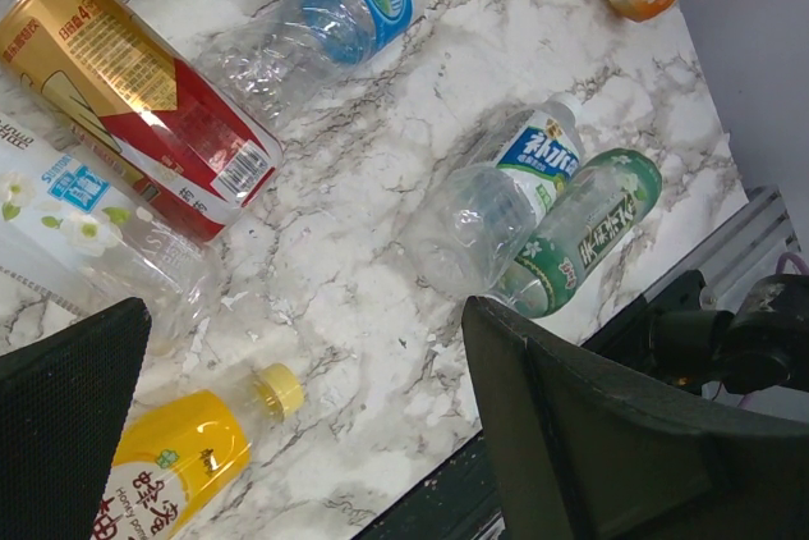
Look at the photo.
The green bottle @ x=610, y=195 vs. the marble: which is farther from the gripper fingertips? marble
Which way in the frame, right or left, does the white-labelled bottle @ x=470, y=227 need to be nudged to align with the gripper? left
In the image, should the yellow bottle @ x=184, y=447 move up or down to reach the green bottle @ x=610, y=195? up
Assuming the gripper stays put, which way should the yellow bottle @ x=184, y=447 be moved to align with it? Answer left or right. right
